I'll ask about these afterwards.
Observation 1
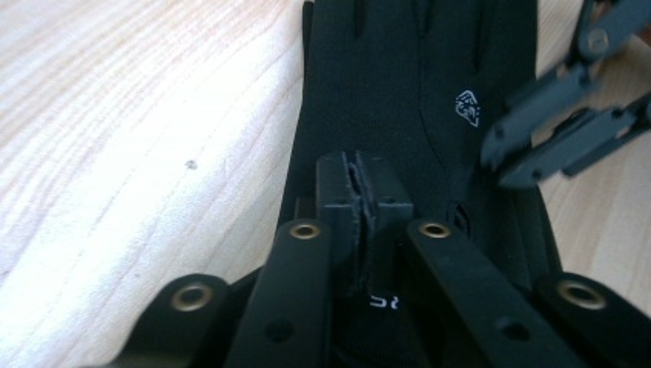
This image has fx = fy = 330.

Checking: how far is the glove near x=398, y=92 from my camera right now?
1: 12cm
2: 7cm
1: 12cm
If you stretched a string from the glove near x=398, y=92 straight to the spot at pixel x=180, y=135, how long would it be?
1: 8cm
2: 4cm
1: 8cm
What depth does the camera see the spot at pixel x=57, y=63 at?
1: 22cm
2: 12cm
2: 12cm
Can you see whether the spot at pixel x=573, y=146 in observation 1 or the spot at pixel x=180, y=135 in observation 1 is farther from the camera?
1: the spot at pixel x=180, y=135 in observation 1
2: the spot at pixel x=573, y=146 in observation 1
1: the spot at pixel x=180, y=135 in observation 1
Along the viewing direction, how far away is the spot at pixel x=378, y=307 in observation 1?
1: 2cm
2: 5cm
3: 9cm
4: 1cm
3: 9cm
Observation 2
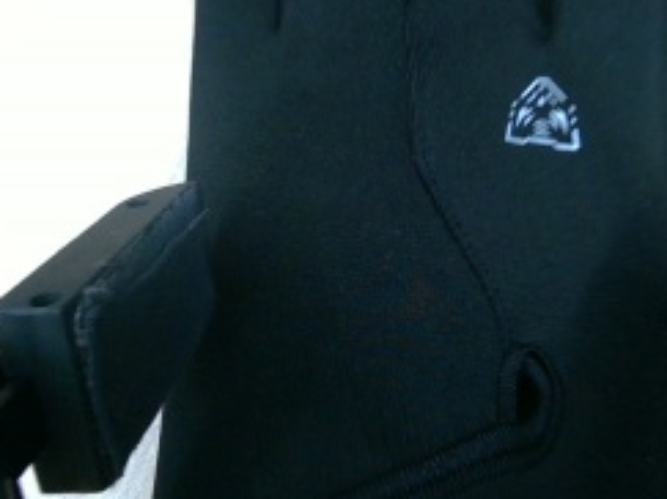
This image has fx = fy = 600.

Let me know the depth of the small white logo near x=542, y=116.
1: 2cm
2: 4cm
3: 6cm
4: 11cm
4: 11cm
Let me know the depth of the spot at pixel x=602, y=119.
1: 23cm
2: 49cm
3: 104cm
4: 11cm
4: 11cm
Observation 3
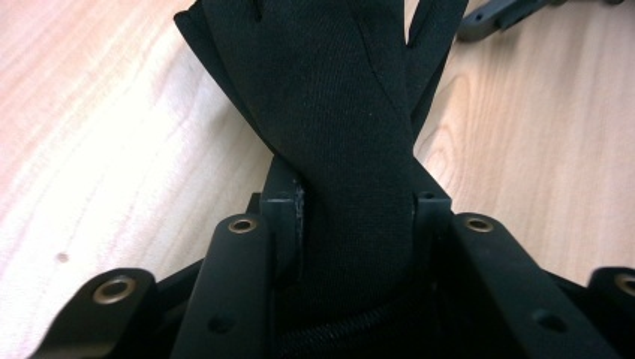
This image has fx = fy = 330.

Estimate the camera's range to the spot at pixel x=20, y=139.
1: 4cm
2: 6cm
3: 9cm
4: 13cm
4: 13cm
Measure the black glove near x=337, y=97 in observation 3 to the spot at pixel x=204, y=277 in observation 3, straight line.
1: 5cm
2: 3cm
1: 5cm
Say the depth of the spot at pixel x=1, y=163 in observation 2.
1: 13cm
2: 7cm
1: 13cm
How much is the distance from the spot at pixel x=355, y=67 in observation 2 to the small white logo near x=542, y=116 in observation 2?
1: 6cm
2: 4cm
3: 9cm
2: 4cm
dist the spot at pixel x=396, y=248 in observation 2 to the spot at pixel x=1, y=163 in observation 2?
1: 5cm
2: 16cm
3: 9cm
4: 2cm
3: 9cm
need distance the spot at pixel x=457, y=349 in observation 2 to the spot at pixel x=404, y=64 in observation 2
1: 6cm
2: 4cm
1: 6cm
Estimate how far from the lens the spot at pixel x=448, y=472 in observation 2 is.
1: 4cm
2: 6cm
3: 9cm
3: 9cm
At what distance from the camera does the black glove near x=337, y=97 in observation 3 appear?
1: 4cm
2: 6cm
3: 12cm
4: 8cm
4: 8cm
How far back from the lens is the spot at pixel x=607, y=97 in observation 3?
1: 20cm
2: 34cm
1: 20cm
